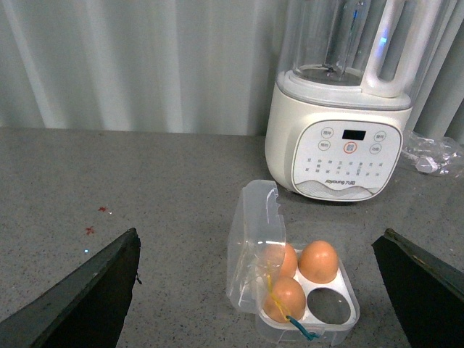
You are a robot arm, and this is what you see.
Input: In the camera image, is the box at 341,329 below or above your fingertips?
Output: below
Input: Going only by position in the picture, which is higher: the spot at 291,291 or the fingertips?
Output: the fingertips
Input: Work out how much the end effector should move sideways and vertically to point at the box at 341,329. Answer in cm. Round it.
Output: right by 9; down by 19
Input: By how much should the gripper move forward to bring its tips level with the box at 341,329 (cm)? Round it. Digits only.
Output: 8
